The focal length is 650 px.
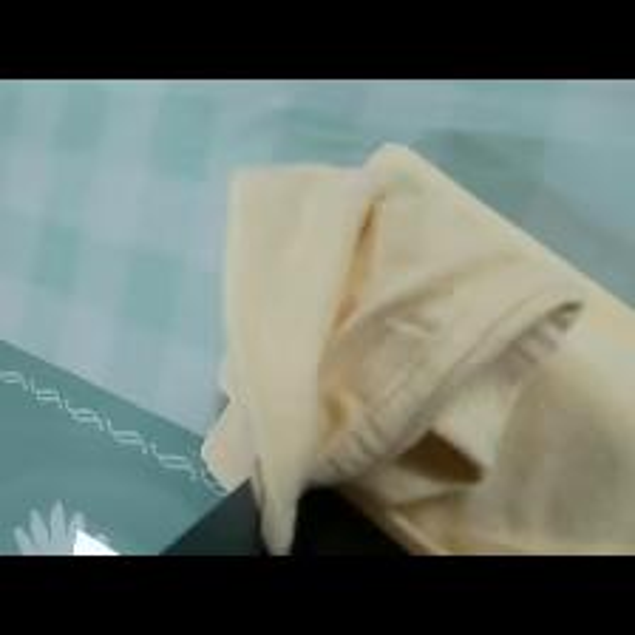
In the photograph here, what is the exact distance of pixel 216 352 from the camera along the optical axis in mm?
321

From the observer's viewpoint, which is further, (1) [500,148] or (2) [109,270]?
(2) [109,270]

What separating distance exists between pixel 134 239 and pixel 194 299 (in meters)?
0.054

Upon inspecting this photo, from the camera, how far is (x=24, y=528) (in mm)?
421

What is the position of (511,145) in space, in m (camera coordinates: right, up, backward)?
(0.088, 0.078, -0.244)

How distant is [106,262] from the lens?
36.3 cm

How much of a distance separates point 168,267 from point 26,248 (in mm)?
124

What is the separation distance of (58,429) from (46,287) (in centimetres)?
8.8

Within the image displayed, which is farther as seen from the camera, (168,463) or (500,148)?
(168,463)

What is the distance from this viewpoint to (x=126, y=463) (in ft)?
1.203

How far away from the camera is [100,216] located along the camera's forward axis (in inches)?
14.40

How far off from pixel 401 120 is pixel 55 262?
0.732 feet

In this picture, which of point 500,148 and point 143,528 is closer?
point 500,148

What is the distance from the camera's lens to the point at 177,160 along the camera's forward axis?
334 millimetres

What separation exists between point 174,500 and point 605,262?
0.234m

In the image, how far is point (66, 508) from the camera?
1.300 ft

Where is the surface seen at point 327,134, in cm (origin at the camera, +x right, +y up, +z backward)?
(2.3, 9.8, -29.0)

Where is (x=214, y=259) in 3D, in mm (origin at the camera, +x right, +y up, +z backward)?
(-30, 47, -322)

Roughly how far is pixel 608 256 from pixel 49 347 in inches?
12.00

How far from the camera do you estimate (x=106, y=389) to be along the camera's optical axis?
1.215ft

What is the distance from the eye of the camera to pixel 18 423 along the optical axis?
0.425 metres
